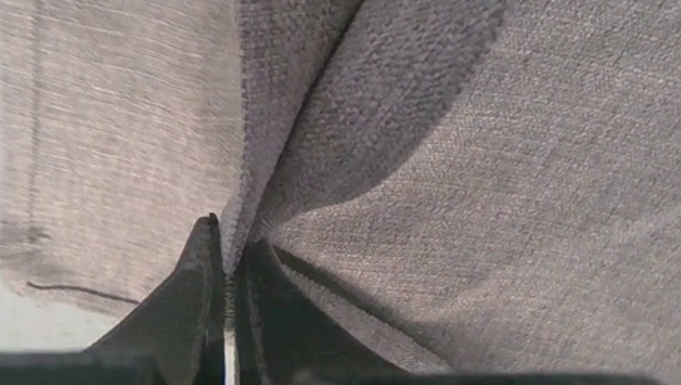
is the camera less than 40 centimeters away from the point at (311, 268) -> Yes
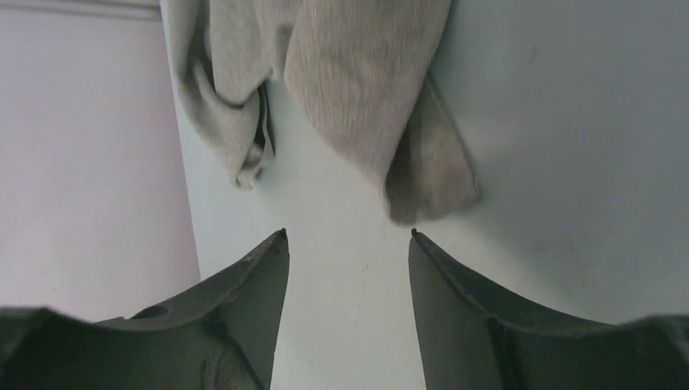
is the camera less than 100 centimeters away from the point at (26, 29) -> Yes
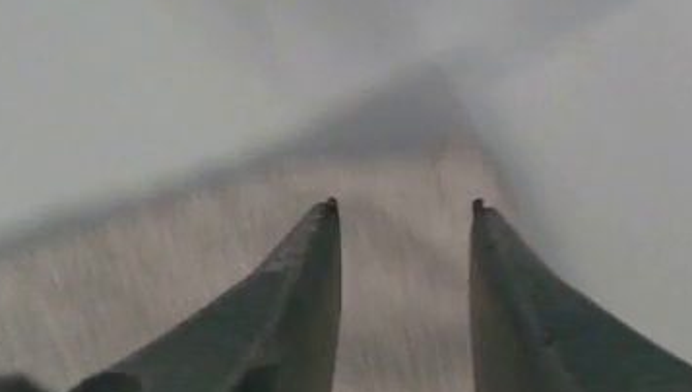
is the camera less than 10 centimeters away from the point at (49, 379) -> No
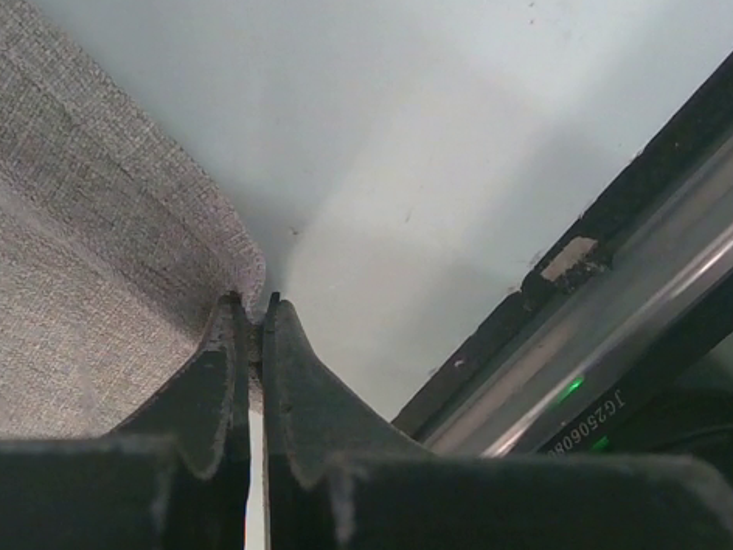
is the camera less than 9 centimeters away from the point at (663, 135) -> No
